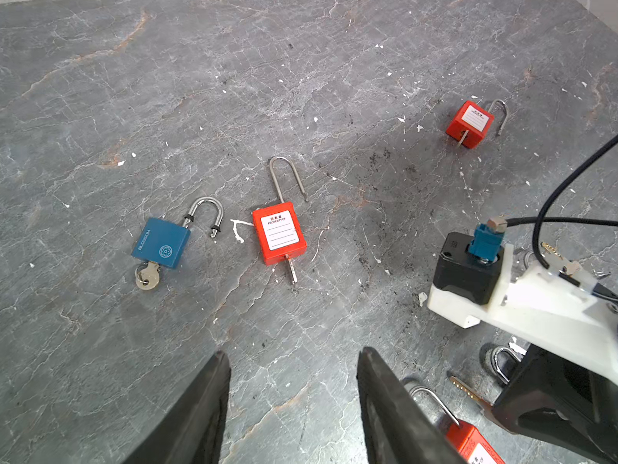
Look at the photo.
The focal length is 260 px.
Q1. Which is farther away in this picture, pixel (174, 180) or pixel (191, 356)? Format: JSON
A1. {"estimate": "pixel (174, 180)"}

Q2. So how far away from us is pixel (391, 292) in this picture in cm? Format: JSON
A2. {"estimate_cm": 25.2}

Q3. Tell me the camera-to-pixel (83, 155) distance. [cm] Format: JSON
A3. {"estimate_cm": 24.5}

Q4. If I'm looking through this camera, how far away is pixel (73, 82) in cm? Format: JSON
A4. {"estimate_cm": 27.0}

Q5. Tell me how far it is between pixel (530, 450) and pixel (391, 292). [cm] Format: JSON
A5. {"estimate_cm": 15.1}

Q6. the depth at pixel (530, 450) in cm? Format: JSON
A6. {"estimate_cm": 22.7}

